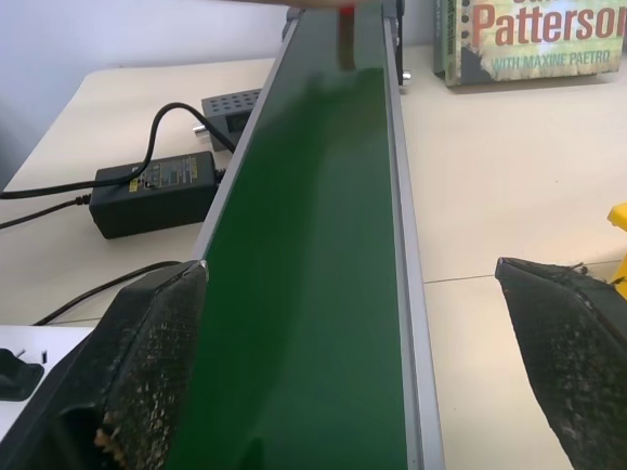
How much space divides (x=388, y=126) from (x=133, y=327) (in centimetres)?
22.2

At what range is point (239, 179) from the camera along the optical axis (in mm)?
229

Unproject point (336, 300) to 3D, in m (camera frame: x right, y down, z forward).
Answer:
(0.009, 0.025, 0.161)

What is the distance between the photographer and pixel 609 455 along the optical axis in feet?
0.21

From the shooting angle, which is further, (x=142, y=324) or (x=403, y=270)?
(x=403, y=270)

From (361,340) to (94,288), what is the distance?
219mm

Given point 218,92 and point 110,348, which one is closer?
point 110,348

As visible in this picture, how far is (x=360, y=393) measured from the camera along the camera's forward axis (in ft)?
0.43

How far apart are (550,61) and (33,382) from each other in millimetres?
508

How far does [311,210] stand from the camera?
20.3 cm

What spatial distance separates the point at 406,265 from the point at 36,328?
196mm

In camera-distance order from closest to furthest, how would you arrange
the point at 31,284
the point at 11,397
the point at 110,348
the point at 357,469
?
the point at 110,348 → the point at 357,469 → the point at 11,397 → the point at 31,284

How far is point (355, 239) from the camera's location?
0.18 m

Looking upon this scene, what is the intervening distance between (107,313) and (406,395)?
94mm

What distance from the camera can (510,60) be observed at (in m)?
0.43

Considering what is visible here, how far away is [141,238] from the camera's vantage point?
0.33 metres

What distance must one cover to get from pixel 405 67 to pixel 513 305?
0.47m

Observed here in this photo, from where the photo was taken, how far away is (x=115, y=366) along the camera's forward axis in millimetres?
61

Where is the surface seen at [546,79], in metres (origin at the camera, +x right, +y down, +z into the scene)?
(0.256, -0.171, 0.461)

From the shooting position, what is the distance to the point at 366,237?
186 mm

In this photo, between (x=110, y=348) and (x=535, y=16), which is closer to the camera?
(x=110, y=348)

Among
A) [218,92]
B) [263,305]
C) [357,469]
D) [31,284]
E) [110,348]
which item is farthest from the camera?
[218,92]

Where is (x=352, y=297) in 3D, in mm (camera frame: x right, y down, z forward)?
(15, 24, 161)
